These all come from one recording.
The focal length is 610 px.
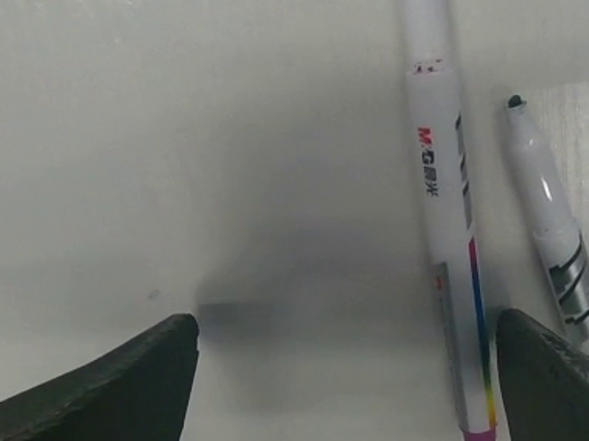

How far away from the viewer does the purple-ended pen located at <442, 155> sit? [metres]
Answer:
About 0.125 metres.
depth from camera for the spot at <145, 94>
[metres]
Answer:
0.133 metres or so.
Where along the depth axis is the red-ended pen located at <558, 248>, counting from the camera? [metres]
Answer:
The depth is 0.129 metres.
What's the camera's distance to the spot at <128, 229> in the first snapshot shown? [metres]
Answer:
It's about 0.150 metres away.
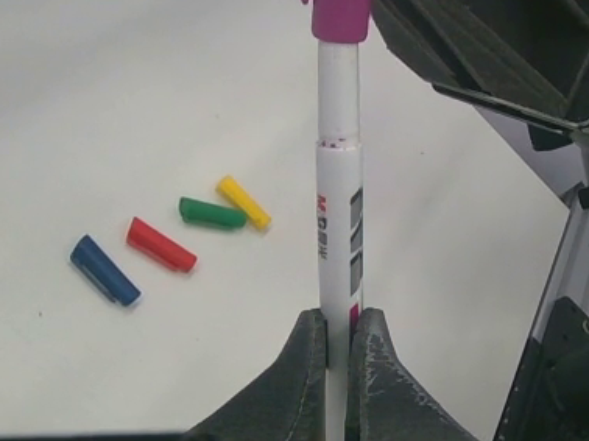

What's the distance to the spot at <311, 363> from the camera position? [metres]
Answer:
0.107 metres, roughly.
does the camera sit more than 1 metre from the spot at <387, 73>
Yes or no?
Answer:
No.
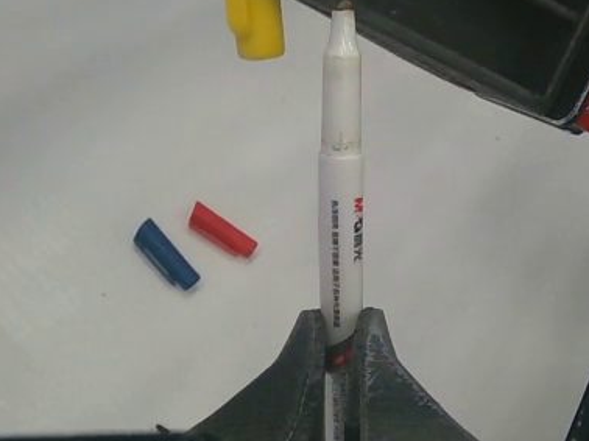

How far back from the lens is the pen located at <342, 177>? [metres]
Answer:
Somewhere near 0.130 metres.
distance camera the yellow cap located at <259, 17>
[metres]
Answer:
It's roughly 0.133 metres from the lens.
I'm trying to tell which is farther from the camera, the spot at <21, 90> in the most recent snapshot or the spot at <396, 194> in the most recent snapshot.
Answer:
The spot at <396, 194> in the most recent snapshot lies farther out.
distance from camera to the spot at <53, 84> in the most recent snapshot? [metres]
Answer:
Maybe 0.357 metres.
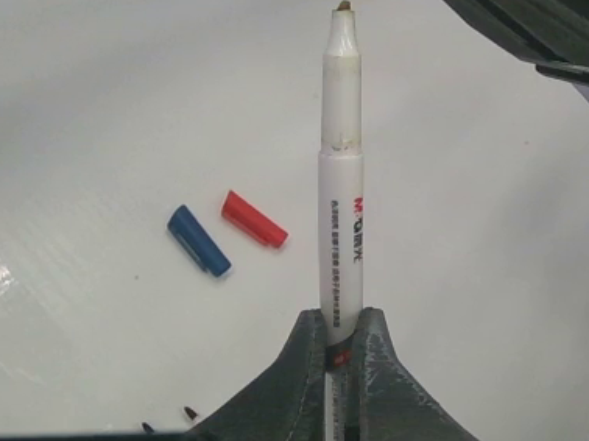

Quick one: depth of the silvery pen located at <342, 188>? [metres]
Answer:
It's 0.124 metres away.
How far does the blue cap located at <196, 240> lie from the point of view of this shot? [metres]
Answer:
0.326 metres from the camera.
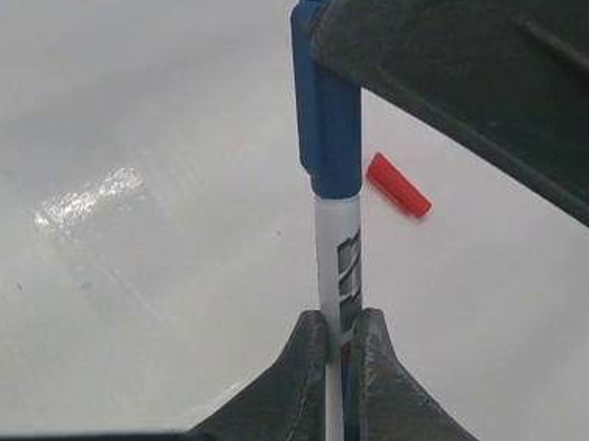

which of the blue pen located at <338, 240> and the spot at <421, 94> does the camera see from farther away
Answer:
The blue pen located at <338, 240> is the more distant one.
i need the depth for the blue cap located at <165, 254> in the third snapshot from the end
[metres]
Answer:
The depth is 0.325 metres.
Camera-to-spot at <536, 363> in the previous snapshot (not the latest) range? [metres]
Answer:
The spot at <536, 363> in the previous snapshot (not the latest) sits about 0.392 metres away.
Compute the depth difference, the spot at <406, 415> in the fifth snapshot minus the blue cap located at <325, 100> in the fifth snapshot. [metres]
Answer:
Close to -0.034 metres.
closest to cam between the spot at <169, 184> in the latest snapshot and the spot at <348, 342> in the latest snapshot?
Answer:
The nearer one is the spot at <348, 342> in the latest snapshot.
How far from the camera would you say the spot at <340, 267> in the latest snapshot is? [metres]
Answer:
It's roughly 0.133 metres from the lens.
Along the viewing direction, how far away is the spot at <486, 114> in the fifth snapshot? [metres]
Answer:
0.106 metres, roughly.
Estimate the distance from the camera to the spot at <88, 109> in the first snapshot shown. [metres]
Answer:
It's roughly 0.137 metres from the lens.
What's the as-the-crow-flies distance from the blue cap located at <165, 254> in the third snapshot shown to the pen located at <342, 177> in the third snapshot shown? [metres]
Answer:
About 0.211 metres.
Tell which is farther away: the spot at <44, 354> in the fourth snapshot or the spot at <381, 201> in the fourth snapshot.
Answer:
The more distant is the spot at <381, 201> in the fourth snapshot.
